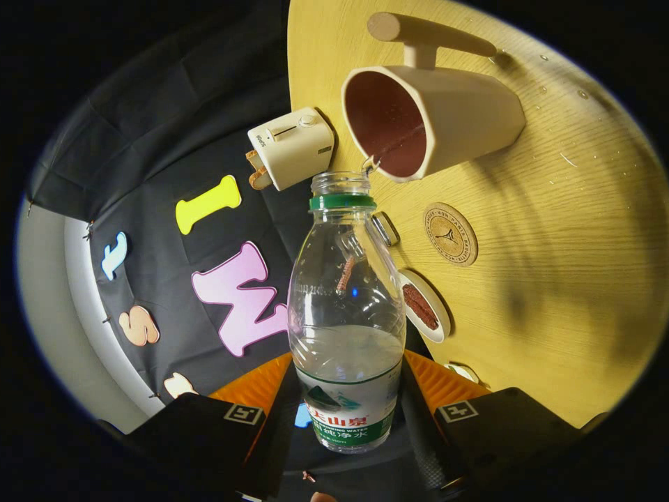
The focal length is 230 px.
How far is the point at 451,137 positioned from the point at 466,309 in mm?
322

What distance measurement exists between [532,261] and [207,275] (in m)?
0.81

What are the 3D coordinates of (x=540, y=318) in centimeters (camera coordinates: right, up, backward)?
(22.5, -8.4, -16.3)

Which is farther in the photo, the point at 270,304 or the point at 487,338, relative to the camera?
the point at 270,304

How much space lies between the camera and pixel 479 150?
111 millimetres

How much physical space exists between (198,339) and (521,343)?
0.89 m

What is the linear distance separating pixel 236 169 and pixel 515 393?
91.9cm

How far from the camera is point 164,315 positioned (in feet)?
2.20

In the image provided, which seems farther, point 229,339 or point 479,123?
point 229,339

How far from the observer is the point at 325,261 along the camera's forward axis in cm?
9.9

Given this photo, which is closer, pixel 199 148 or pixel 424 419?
pixel 424 419

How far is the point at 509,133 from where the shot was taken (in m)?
0.10

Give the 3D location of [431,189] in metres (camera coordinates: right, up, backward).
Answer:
(0.121, 0.090, -0.261)

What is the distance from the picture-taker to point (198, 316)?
26.03 inches

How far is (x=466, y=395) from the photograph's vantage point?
70 mm

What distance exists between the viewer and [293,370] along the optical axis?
11.3cm

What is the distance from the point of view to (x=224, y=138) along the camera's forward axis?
787mm
